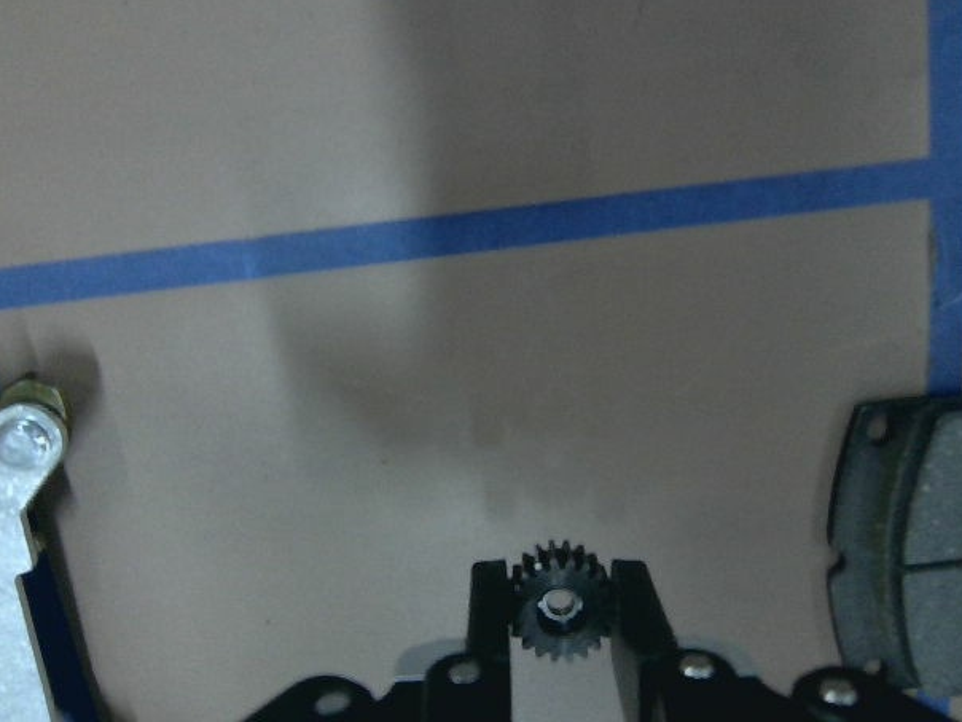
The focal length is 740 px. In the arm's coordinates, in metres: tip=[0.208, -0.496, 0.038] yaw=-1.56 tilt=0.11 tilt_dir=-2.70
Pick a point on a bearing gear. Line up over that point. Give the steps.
Bearing gear: pixel (563, 585)
Spot straight below the gripper: (558, 607)
Gap right in the image ≈ 0.000 m
Gap up in the image ≈ 0.009 m
Image right, in the arm's axes = (cos(yaw), sin(yaw)) = (cos(-1.56), sin(-1.56)) = (0.011, -1.000)
Image up, in the arm's axes = (-sin(yaw), cos(yaw)) = (1.000, 0.011)
Move = gap right × image right + gap up × image up = 0.000 × (0.011, -1.000) + 0.009 × (1.000, 0.011) = (0.009, 0.000) m
New position = tip + move = (0.208, -0.496) + (0.009, 0.000) = (0.217, -0.496) m
Length of the move = √(0.009² + 0.000²) = 0.009 m
Lined up before moving (within 0.02 m)? 0.009 < 0.02, so yes
